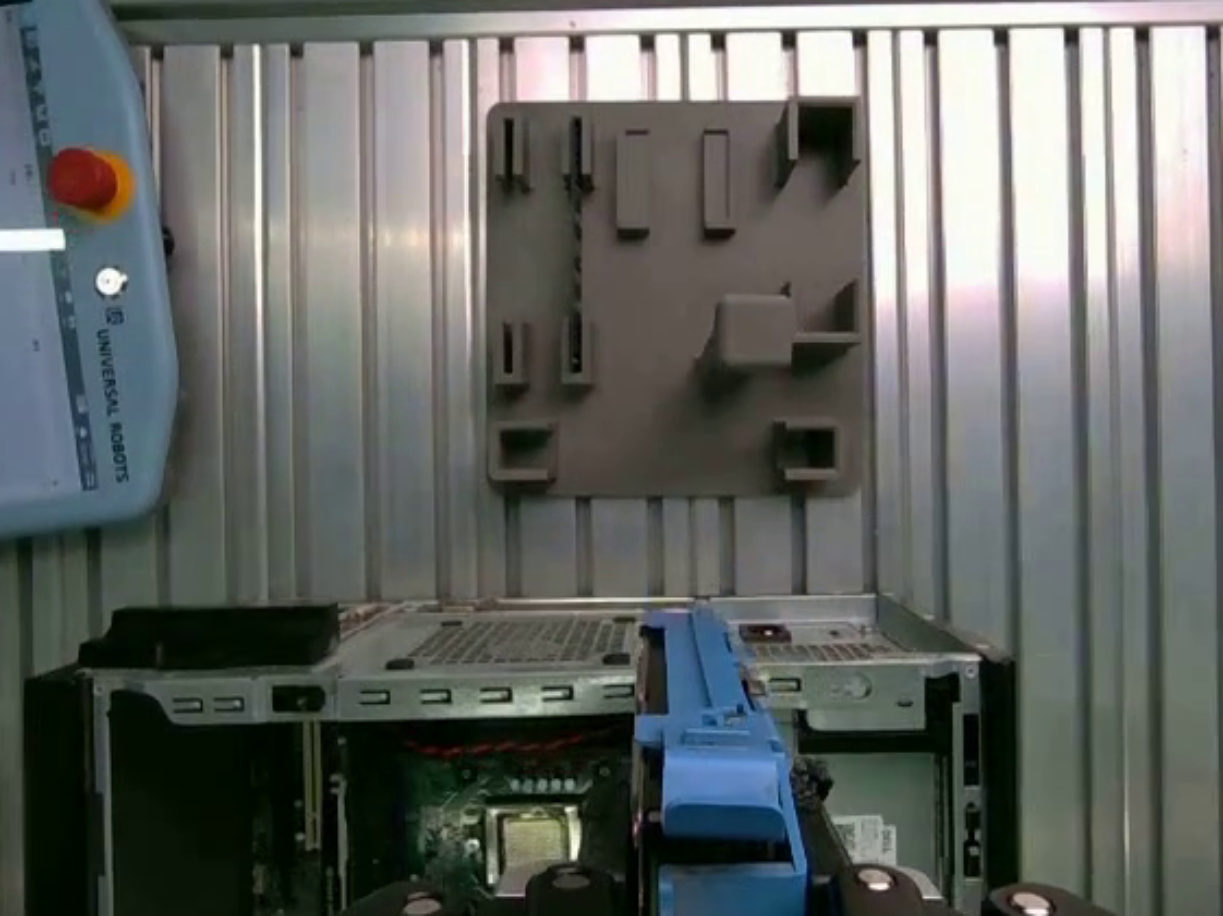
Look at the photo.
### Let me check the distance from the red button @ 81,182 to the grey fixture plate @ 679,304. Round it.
The segment joining the red button @ 81,182 and the grey fixture plate @ 679,304 has a length of 31 centimeters.

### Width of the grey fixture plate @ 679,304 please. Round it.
Width-wise, the grey fixture plate @ 679,304 comes in at 20 centimeters.

